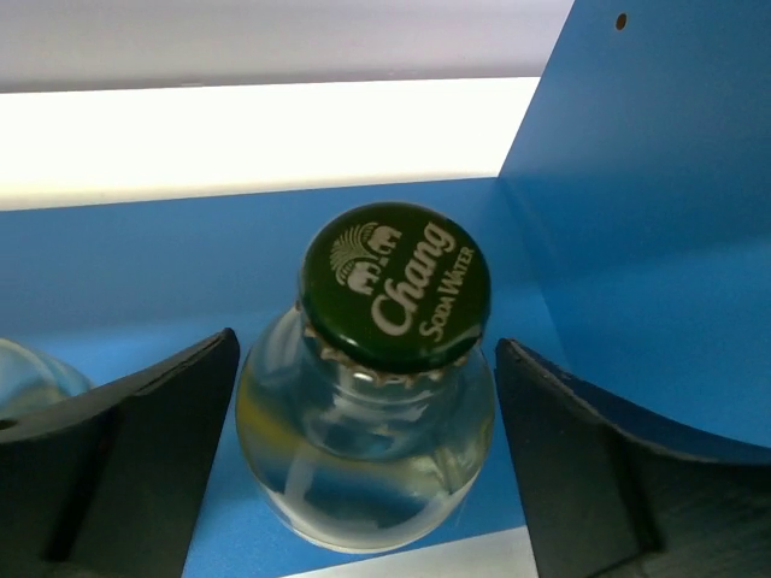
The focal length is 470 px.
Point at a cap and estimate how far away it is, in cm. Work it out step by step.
Position in the image: (394, 277)
Endpoints: (300, 288), (489, 288)
Size in the image = 489 - 300 = 189 px
Physical size ≈ 3.6 cm
Depth = focal length · physical size / size in the image = 470 · 3.6 / 189 = 9.0 cm
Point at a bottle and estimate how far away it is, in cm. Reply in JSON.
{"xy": [365, 403], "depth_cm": 9.7}
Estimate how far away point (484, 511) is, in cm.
20.6
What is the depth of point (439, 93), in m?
0.351
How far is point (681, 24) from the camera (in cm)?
15.8
